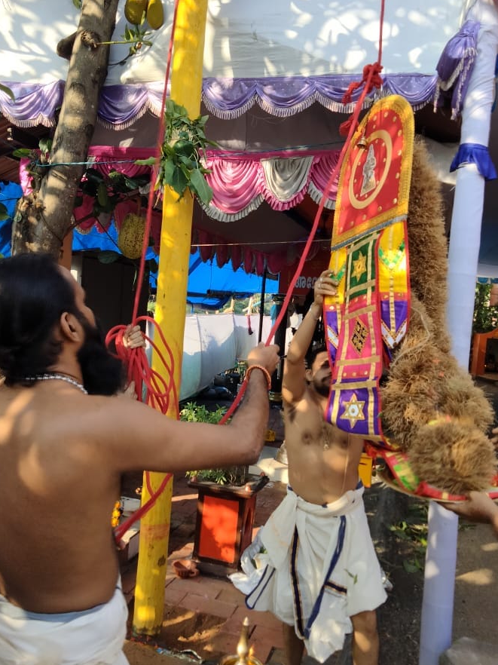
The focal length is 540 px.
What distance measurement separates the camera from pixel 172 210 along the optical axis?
303 cm

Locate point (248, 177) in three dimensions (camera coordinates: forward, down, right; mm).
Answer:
(3748, -1087, -6)

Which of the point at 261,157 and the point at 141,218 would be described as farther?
the point at 141,218

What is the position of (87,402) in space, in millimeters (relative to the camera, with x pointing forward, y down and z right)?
(1311, 170, -396)

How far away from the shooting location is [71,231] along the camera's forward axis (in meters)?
4.12

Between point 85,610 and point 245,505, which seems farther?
point 245,505

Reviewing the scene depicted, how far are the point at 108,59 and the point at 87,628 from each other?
133 inches

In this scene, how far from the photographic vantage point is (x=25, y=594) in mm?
1357

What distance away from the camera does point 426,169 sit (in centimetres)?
189

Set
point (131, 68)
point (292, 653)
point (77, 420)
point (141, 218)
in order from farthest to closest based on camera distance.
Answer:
point (141, 218)
point (131, 68)
point (292, 653)
point (77, 420)

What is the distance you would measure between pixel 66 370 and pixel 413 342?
1.04 m

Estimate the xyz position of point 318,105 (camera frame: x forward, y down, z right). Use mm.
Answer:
(3811, -1623, 495)

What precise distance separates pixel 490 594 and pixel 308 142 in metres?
3.58

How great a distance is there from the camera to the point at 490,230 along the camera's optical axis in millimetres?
8774

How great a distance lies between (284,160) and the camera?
3.67 m

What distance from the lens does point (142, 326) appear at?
710 centimetres

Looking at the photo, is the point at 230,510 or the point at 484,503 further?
the point at 230,510

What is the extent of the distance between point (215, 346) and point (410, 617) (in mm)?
8099

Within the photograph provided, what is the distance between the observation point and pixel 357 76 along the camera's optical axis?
3141 mm

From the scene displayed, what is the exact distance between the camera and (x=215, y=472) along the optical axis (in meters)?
4.34

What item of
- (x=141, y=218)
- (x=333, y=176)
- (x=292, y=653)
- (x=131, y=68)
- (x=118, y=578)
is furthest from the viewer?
(x=141, y=218)

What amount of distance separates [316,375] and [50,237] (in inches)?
69.9

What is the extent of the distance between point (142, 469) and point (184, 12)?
2.70 m
